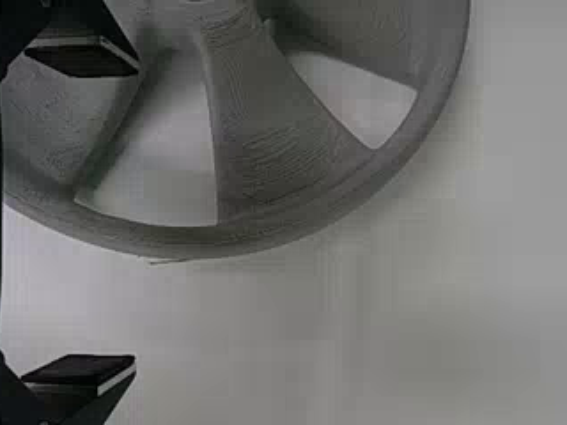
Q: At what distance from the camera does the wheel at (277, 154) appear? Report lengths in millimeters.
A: It's roughly 211 mm from the lens.
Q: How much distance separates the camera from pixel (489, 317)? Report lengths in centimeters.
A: It's roughly 22.7 cm from the lens.
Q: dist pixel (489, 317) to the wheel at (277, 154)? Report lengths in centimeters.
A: Roughly 16.6 cm in a straight line.
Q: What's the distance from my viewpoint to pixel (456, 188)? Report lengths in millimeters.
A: 234 mm or so.
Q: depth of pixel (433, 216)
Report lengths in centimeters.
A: Somewhere near 23.3 cm.
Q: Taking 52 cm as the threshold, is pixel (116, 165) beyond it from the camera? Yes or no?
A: No.
